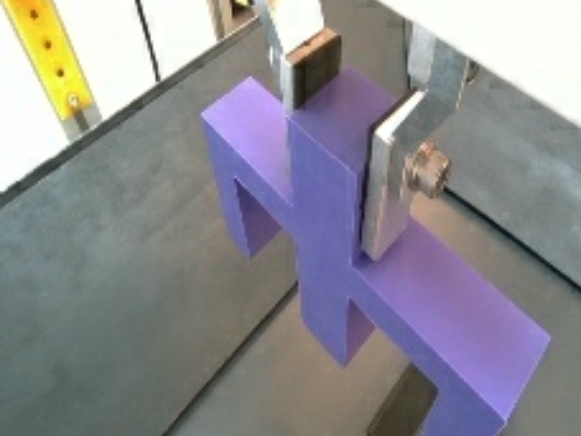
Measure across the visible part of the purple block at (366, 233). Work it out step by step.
Actual span ≈ 16.5 cm
Opposite edges: (241, 85), (513, 405)
Span in the image = √((513 − 241)² + (405 − 85)²) = 420 px
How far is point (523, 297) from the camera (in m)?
0.444
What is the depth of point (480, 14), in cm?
6.9
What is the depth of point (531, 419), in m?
0.380
